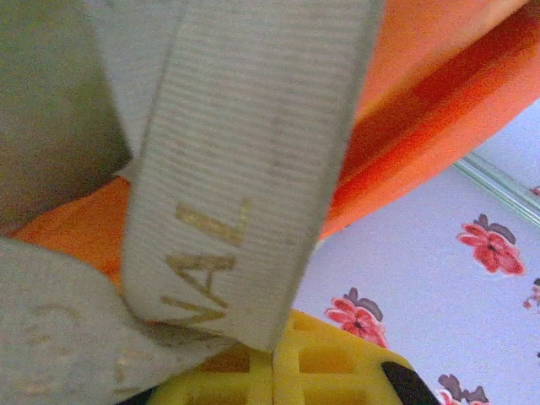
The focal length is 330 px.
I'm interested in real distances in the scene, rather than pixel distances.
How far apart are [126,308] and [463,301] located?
0.626 m

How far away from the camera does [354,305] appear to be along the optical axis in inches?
22.58

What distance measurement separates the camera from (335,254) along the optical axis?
23.89 inches

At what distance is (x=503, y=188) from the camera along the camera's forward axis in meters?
0.593

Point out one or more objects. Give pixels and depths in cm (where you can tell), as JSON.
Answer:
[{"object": "ribbon", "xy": [236, 159], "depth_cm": 5.0}, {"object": "orange paper", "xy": [438, 101]}]

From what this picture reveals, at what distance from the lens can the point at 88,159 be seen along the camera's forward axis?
0.079 m

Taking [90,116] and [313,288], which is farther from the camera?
[313,288]

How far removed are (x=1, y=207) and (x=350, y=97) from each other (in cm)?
7.5

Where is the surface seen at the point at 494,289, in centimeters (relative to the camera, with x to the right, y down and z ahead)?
(37.9, 14.8, 55.6)

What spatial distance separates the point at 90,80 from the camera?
6.7 centimetres

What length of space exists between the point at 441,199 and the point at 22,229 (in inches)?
25.98

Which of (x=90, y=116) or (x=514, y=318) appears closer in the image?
(x=90, y=116)

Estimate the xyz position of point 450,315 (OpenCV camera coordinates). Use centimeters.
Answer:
(30.2, 19.1, 55.1)

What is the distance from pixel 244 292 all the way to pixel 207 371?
1.8cm

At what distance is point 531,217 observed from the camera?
1.889 feet

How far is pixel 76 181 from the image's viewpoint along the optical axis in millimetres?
80

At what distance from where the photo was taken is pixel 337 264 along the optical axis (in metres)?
0.600

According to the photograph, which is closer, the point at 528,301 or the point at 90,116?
the point at 90,116
